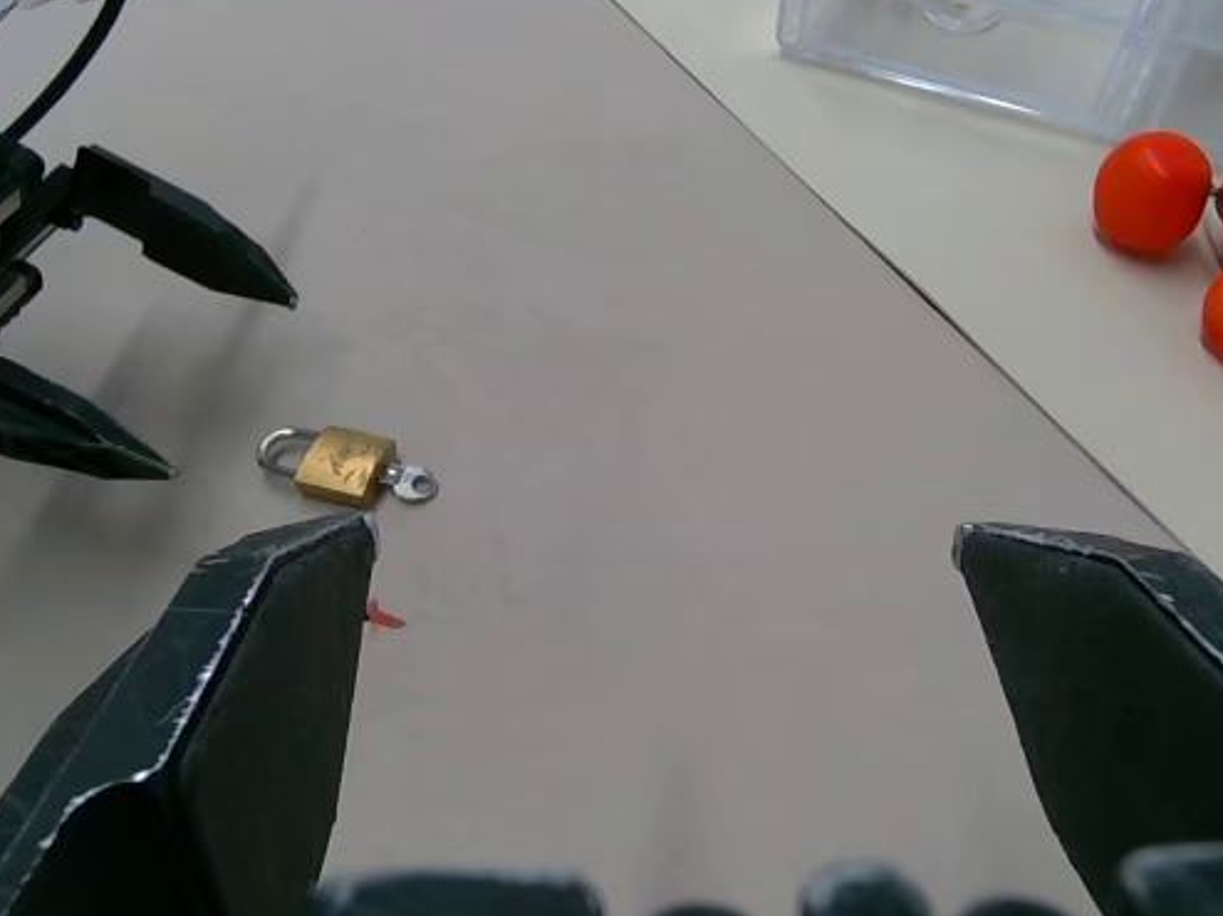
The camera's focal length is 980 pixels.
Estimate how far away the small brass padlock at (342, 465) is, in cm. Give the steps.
True span: about 5.7 cm
Edge pixels: (258, 449), (437, 485)
Span in the image = sqrt((437 - 258)^2 + (485 - 449)^2) = 183 px
Depth = focal length * true span / span in the image = 980 * 5.7 / 183 = 30.5 cm
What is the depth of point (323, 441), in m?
0.290
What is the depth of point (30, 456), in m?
0.246
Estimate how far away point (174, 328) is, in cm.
32.9
